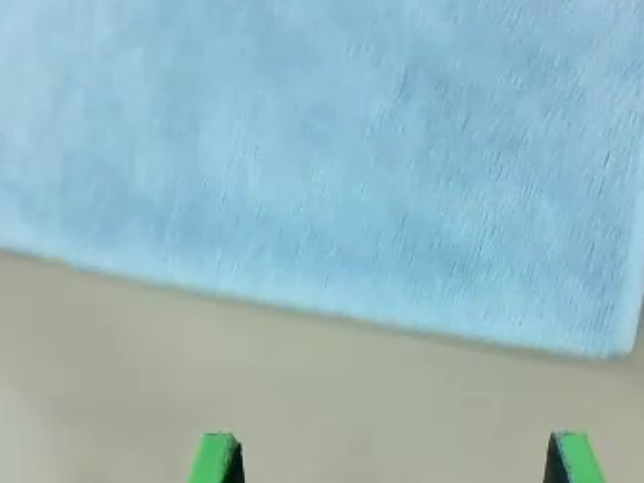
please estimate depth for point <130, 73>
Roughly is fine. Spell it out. Twenty-six centimetres
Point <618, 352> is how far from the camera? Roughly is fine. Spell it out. Twenty-one centimetres
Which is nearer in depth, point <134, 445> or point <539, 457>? Point <539, 457>
